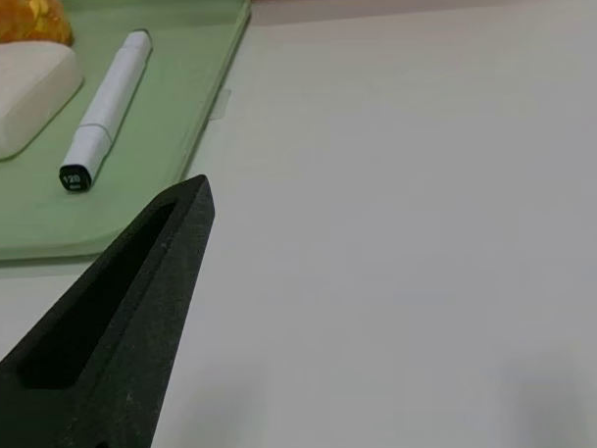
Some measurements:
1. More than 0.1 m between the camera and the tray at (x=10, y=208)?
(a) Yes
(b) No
a
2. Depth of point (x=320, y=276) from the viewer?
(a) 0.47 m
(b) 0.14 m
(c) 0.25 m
c
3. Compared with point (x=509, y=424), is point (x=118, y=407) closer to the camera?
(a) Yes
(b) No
a
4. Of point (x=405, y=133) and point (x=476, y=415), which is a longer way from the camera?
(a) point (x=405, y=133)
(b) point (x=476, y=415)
a
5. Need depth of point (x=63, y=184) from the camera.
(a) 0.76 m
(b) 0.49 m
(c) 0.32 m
c
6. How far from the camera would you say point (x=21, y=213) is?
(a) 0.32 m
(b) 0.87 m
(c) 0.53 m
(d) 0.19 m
a
